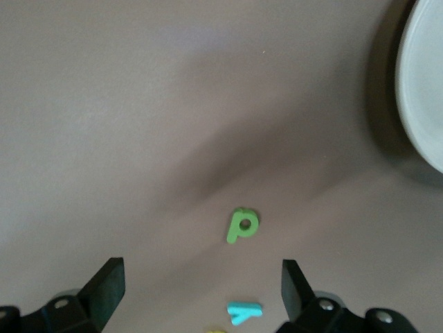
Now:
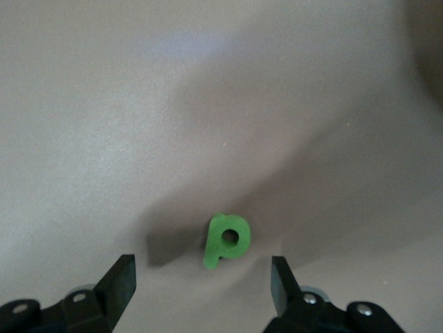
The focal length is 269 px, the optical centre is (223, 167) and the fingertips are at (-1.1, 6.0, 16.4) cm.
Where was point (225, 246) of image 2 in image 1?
[242, 229]
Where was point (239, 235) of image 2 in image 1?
[251, 222]
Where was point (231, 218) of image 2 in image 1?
[246, 212]
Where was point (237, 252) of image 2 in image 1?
[250, 233]
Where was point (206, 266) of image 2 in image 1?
[228, 241]
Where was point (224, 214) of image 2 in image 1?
[241, 208]
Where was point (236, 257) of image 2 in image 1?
[249, 235]
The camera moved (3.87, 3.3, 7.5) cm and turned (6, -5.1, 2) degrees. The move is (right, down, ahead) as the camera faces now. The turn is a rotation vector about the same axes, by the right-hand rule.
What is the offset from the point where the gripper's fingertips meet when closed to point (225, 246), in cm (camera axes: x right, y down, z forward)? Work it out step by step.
In image 1: (242, 229)
Lens distortion: small
Without the rotation = (242, 229) rotated by (-6, 5.1, -2) degrees = (270, 259)
Disparity in x = 270 - 225 = 45 px
Pixels from centre = 270 - 223 = 47 px
Depth = (focal length · move right - pixels from centre · move ahead) / disparity = (269 · 3.87 - 47 · 7.5) / 45 = (1041.03 - 352.5) / 45 = 688.53 / 45 = 15.3 cm
Right of the camera = (x - centre x) · depth / focal length = (225 - 223) · 15.3 / 269 = 0.1 cm
Down from the camera = (y - centre y) · depth / focal length = (246 - 167) · 15.3 / 269 = 4.5 cm
From the fingertips = (right, down, depth) - fingertips = (0.1, 4.5, 15.3) - (-1.1, 6.0, 16.4) = (1.2, -1.5, -1.1) cm
Would the fingertips close on that exact spot? maybe
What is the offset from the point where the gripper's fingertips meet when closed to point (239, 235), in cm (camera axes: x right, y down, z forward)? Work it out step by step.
In image 1: (251, 222)
Lens distortion: small
Without the rotation = (251, 222) rotated by (-6, 5.1, -2) degrees = (279, 252)
Disparity in x = 279 - 239 = 40 px
Pixels from centre = 279 - 223 = 56 px
Depth = (focal length · move right - pixels from centre · move ahead) / disparity = (269 · 3.87 - 56 · 7.5) / 40 = (1041.03 - 420) / 40 = 621.03 / 40 = 15.5 cm
Right of the camera = (x - centre x) · depth / focal length = (239 - 223) · 15.5 / 269 = 0.9 cm
Down from the camera = (y - centre y) · depth / focal length = (235 - 167) · 15.5 / 269 = 3.9 cm
From the fingertips = (right, down, depth) - fingertips = (0.9, 3.9, 15.5) - (-1.1, 6.0, 16.4) = (2.0, -2.1, -0.9) cm
Would the fingertips close on that exact spot? no
